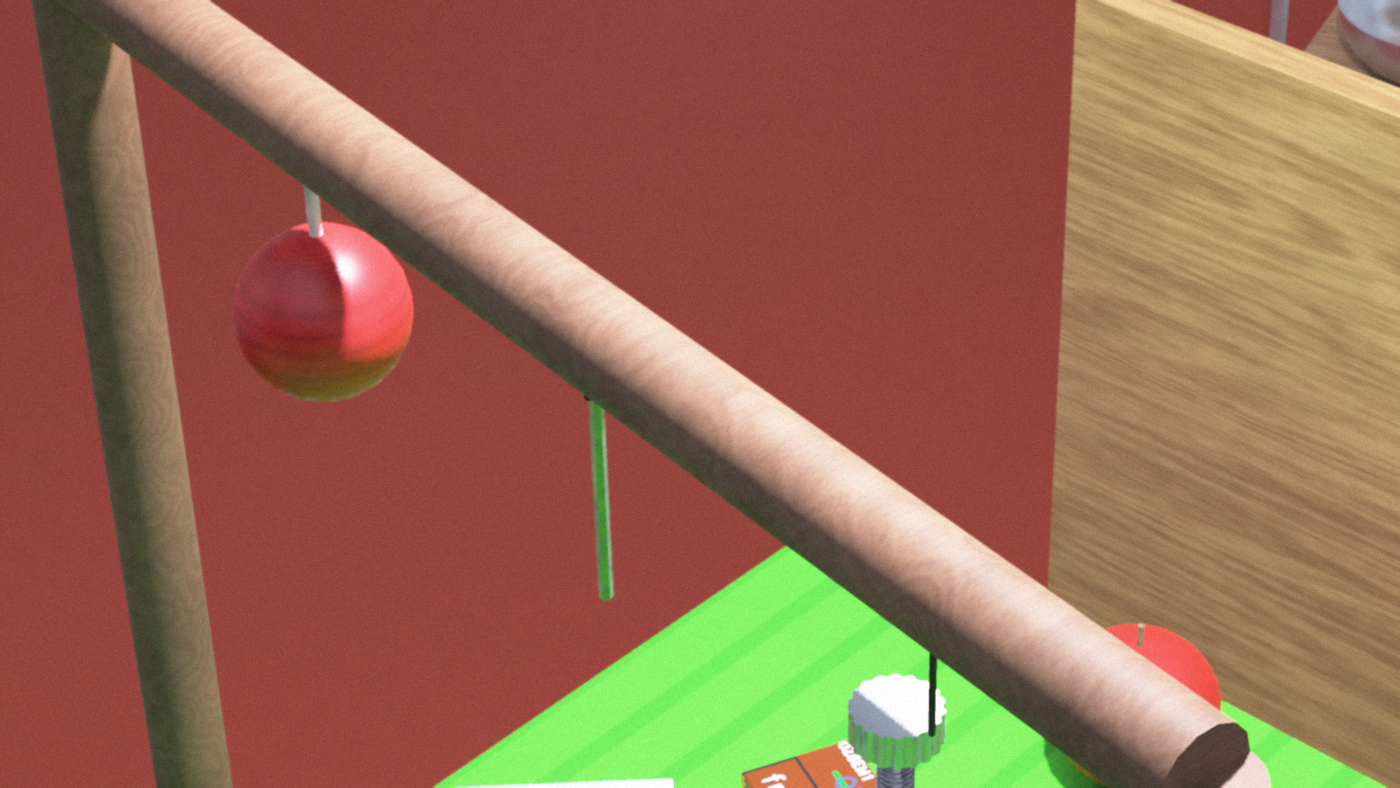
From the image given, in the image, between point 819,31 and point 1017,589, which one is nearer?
point 1017,589

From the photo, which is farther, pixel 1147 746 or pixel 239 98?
pixel 239 98

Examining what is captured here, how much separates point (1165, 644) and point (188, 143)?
6.863ft

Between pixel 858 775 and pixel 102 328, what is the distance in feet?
1.34

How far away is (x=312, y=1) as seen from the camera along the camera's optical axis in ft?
11.13

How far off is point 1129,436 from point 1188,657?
11.16 inches

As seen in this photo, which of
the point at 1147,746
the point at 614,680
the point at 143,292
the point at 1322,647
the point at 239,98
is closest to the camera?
the point at 1147,746

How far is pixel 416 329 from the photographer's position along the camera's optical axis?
2.88 metres

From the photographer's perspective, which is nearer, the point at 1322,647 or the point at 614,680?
the point at 614,680

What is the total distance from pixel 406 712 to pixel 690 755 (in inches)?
48.34

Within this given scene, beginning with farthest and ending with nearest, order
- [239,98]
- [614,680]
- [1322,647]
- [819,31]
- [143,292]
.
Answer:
[819,31], [1322,647], [614,680], [143,292], [239,98]

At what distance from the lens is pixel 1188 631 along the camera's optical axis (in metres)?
1.51

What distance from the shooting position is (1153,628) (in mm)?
1218

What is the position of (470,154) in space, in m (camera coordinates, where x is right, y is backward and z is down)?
(-0.221, -3.129, -0.231)

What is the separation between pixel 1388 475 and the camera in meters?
1.38

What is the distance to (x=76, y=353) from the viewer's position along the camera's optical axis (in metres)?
2.86

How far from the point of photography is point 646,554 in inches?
102.58

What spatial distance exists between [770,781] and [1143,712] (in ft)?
2.07

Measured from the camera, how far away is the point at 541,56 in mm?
3285

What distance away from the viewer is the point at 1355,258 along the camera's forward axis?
133.5cm

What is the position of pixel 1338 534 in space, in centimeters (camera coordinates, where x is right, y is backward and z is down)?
(27.8, -141.2, 6.1)

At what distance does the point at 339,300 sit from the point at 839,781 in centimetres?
47.4

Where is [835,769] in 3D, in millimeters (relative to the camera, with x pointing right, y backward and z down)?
(49, -1184, 137)
